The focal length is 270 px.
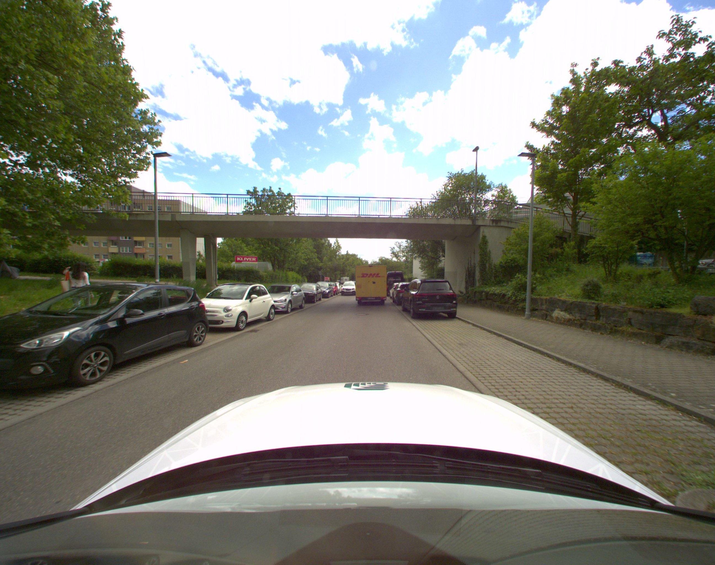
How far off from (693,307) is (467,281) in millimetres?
13257

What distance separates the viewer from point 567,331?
24.1 feet

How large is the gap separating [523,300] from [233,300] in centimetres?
1120

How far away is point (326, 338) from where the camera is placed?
7.34m

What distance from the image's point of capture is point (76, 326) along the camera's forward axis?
395 centimetres

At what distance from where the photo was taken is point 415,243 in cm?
2521

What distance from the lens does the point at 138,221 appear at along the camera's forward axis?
616 inches

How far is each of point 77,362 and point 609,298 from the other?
11.8 metres

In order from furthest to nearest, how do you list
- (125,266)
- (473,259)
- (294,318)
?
(125,266), (473,259), (294,318)

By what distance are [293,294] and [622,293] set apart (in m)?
13.0

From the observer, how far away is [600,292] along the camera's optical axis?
8.23m

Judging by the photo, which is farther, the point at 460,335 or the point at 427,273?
the point at 427,273

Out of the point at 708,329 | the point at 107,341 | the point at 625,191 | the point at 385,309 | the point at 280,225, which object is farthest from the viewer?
the point at 280,225

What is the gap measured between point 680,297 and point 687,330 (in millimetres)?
1254

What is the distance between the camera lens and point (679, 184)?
25.1 feet

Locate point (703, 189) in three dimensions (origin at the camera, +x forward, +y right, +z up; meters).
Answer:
(6.55, 8.36, 2.21)

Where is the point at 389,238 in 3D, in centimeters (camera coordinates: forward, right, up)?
(2094, 210, 325)

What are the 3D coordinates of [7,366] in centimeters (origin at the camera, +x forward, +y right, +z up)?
(349, -464, -110)

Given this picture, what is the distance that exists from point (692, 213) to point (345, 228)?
14.3 meters

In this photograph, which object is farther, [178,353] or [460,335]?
[460,335]

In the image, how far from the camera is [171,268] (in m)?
22.8

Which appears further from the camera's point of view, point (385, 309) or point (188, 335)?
point (385, 309)

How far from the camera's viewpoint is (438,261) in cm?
2974
